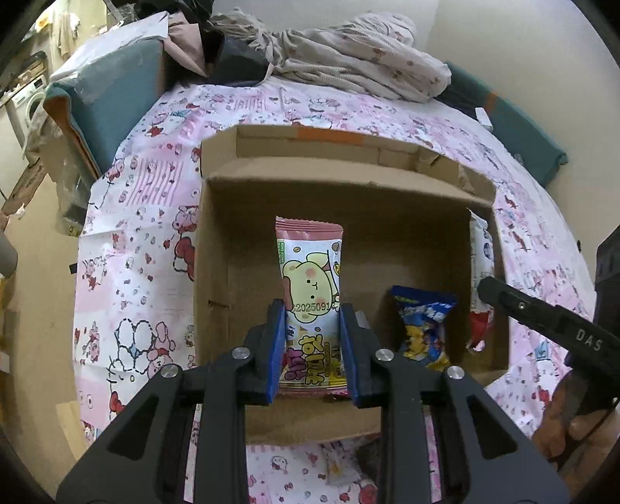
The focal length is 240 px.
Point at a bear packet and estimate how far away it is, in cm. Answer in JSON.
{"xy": [309, 245], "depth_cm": 12.2}
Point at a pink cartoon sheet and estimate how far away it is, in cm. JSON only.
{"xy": [134, 291], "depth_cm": 23.0}
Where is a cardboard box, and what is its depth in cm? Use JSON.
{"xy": [399, 198], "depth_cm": 19.3}
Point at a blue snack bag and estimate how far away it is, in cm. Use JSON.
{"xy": [422, 310], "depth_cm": 21.7}
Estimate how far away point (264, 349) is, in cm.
8.1
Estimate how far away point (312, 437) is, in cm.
12.4
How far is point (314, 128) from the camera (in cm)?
31.0
